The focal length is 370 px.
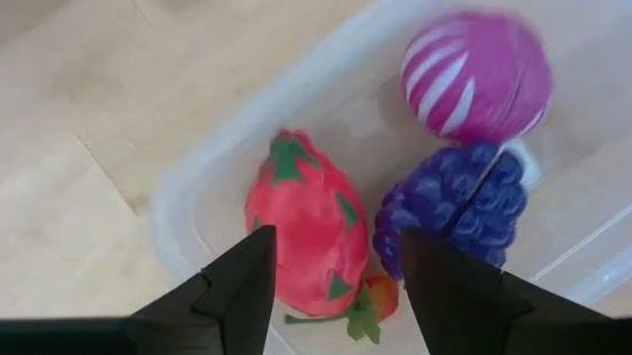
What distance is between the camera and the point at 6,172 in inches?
6.44

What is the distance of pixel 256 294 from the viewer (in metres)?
0.079

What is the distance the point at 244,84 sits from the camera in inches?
6.43

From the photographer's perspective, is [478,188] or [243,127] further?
[243,127]

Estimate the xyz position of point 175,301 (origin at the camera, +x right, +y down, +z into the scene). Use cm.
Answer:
(-2.4, 2.1, 6.2)

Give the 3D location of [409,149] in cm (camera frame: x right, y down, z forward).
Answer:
(4.3, -1.3, 16.9)

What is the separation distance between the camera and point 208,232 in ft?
0.559

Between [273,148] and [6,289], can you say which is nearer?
[273,148]

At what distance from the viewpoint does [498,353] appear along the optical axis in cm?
6.1

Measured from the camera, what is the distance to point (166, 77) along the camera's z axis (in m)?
0.162

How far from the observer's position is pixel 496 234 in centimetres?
12.7

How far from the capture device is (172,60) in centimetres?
16.1

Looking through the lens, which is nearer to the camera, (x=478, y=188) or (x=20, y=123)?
(x=478, y=188)

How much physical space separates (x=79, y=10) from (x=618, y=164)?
255 millimetres

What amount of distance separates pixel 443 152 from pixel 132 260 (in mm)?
146

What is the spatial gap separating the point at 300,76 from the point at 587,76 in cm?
13.1

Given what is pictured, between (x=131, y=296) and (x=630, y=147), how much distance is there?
0.246 meters

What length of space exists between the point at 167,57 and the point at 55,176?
0.076m

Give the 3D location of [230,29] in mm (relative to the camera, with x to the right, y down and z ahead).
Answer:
(-38, -65, 160)

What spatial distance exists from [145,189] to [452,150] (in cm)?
13.3

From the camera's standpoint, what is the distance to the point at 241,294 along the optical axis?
0.222 feet
